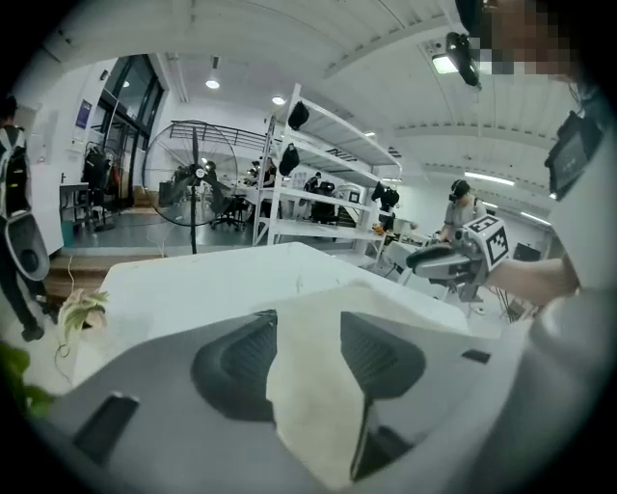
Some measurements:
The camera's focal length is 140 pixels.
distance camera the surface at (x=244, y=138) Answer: 5.25 m.
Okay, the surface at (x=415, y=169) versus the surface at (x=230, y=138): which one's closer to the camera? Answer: The surface at (x=415, y=169).
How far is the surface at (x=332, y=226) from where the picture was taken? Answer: 2.21 m.
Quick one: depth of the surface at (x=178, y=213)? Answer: 0.84 m.
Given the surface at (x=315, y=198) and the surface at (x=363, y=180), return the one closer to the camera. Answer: The surface at (x=315, y=198).
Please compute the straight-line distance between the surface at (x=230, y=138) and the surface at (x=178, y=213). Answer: 6.41 m.
